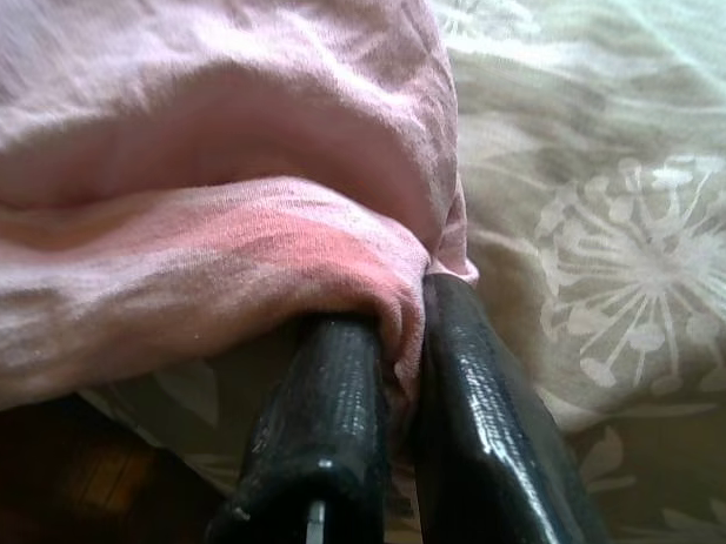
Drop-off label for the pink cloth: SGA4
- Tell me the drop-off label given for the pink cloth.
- The drop-off label for the pink cloth is SGA4.
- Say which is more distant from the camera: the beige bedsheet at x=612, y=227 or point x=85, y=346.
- the beige bedsheet at x=612, y=227
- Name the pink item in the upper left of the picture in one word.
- Cloth
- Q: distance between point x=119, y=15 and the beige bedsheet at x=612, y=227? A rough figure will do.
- about 6 in
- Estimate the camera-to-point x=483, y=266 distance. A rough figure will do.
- about 6 in
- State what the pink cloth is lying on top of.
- The pink cloth is lying on a beige-green fabric with a white floral print.
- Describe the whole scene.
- A gripper with two shiny black fingers is pinching a fold of pink cloth. The cloth lies over a beige-green fabric printed with white flower shapes. A dark brown surface shows in the bottom left corner.
